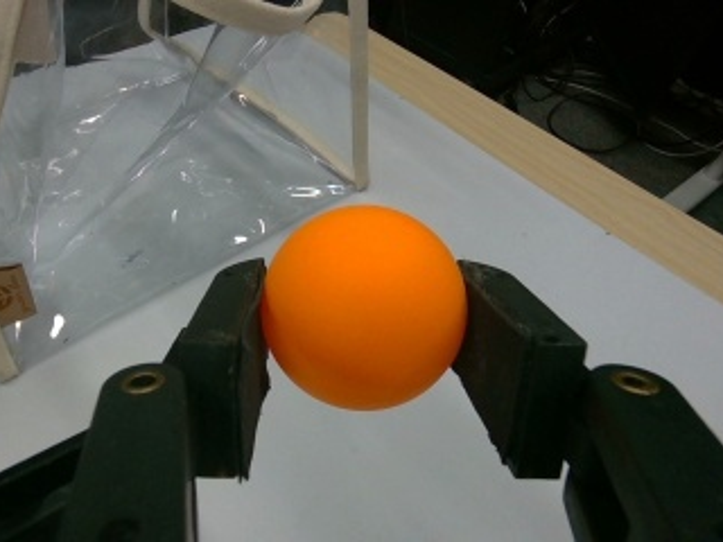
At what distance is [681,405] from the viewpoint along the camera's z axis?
0.216 feet

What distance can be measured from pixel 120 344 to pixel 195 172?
0.142m

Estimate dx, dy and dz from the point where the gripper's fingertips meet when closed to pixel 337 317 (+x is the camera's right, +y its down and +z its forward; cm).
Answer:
(-0.3, 0.1, -3.3)

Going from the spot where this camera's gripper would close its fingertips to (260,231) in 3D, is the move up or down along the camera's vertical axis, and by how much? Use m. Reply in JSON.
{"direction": "up", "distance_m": 0.032}

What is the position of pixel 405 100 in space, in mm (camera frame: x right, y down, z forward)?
(37, -148, 429)

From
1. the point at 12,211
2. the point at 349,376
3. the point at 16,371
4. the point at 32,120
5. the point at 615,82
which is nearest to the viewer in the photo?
the point at 349,376

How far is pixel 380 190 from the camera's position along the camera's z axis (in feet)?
1.153

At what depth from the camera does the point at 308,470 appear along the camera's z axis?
0.224 meters

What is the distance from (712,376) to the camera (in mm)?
284

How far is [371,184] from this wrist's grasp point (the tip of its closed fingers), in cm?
25.2

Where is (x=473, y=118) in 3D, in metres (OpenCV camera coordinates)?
(0.102, -0.140, 0.461)

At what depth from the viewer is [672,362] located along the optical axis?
0.286 meters

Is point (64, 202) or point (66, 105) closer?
point (64, 202)

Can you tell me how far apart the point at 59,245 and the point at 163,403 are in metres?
0.277

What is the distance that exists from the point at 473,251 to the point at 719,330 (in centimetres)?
14.7

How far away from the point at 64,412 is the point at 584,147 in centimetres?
159.0

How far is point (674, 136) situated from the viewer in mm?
1589

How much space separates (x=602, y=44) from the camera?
5.519 ft

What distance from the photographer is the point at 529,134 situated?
0.455 metres

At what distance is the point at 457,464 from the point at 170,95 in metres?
0.352

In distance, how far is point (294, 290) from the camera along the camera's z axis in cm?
8.3

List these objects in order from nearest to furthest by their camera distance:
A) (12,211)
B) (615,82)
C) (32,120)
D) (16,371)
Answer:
(16,371) < (12,211) < (32,120) < (615,82)

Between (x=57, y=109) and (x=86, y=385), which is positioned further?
(x=57, y=109)

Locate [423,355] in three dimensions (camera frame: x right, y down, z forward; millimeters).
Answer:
(10, 14, 83)

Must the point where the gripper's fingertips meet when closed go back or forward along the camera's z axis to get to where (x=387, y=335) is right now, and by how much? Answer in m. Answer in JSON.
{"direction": "back", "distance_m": 0.033}

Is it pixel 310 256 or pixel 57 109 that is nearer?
pixel 310 256

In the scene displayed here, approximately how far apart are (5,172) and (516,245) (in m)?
0.350
